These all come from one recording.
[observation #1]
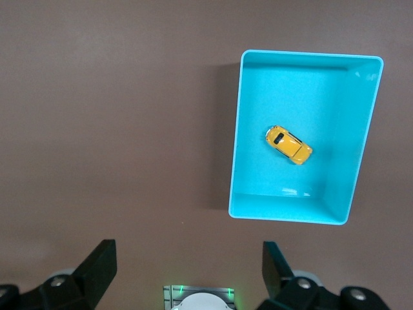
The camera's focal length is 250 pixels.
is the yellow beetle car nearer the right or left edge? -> right
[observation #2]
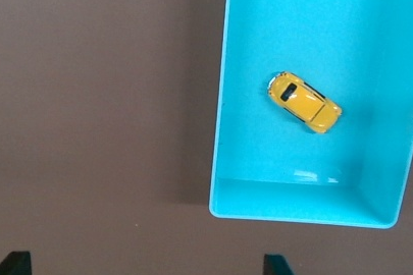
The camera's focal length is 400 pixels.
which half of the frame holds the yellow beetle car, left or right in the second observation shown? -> right
